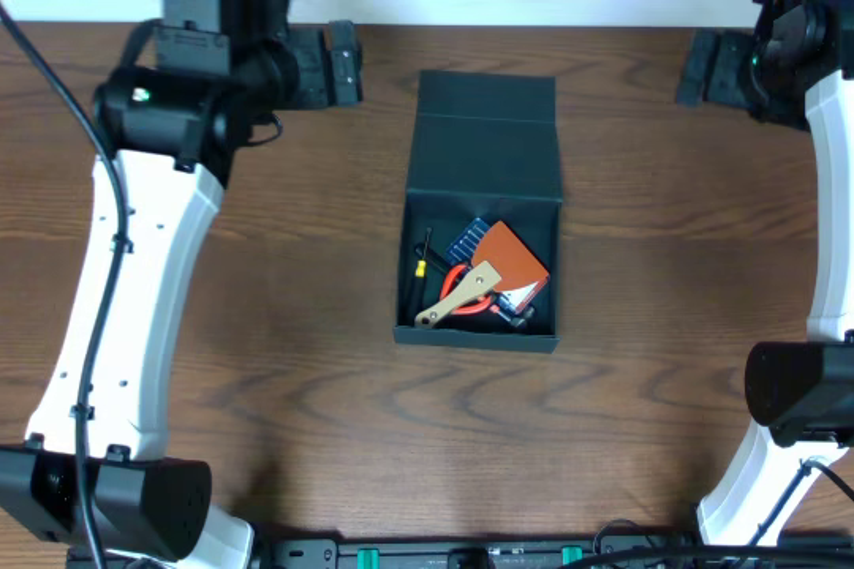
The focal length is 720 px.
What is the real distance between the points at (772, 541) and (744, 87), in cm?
41.0
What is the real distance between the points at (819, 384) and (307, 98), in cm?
44.1
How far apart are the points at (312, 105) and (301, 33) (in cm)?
5.7
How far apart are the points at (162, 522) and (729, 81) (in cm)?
57.9
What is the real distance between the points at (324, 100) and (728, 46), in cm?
36.3
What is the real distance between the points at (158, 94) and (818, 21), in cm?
42.8
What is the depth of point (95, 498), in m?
0.39
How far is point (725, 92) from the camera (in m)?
0.65
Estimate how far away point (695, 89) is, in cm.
68.0
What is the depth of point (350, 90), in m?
0.61
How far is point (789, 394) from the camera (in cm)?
49.6
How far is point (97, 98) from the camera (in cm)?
45.1
